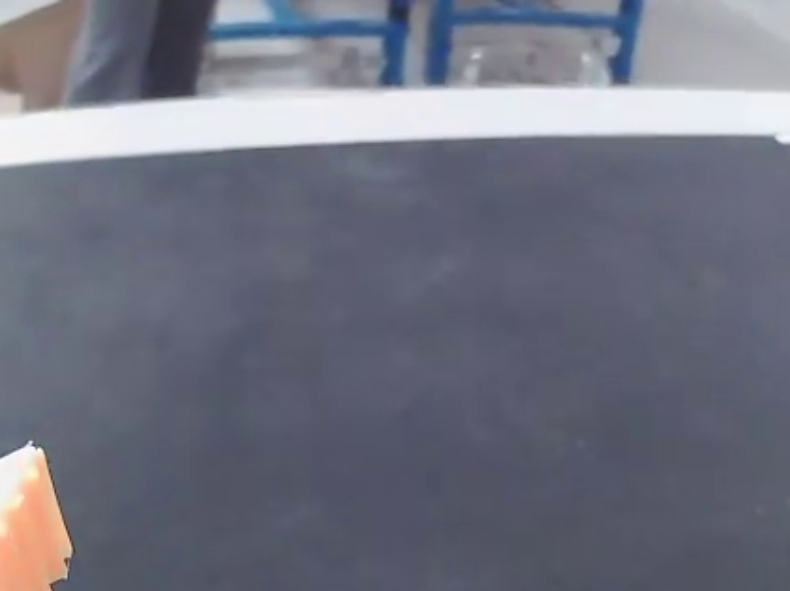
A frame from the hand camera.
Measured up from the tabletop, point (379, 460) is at 0 cm.
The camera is 36 cm above the tabletop.
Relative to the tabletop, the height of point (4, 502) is 28 cm.
